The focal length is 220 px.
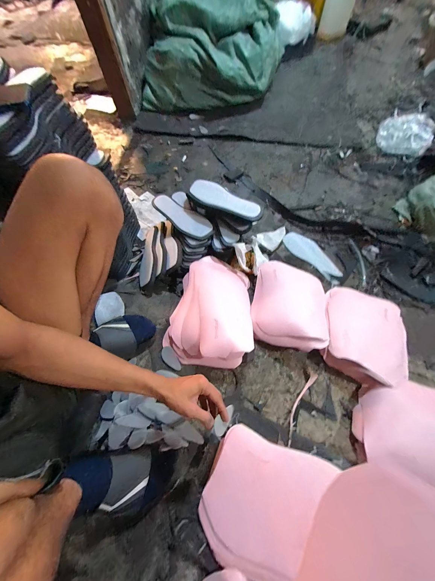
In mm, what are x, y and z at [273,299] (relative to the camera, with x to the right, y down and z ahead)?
(158, 26, 630)

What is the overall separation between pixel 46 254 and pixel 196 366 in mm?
390

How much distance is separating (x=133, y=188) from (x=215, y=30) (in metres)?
0.776

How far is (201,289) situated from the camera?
25.06 inches

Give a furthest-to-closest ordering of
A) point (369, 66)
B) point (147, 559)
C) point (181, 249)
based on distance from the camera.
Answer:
1. point (369, 66)
2. point (181, 249)
3. point (147, 559)

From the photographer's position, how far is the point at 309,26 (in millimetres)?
1281

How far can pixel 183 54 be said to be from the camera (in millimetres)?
1022

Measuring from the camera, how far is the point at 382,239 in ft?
2.492

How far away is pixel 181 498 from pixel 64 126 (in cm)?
79.8

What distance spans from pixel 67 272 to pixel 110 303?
26.6 centimetres

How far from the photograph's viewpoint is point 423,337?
1.918 ft

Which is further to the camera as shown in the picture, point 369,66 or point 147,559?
point 369,66

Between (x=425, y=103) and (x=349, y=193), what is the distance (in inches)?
29.42

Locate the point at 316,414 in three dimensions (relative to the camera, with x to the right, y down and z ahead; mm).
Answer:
(227, 285, 509)

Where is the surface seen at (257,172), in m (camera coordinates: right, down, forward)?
(0.171, -0.503, 0.948)

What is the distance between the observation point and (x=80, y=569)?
0.400 meters

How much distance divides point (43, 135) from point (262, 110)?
3.831 ft

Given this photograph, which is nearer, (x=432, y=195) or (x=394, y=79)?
(x=432, y=195)

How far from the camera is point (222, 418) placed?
42.1 cm

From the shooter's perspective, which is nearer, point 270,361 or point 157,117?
point 270,361

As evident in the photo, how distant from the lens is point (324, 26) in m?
1.354

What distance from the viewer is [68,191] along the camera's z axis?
0.321m

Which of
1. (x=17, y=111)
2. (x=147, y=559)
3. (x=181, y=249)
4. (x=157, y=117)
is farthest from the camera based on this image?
(x=157, y=117)
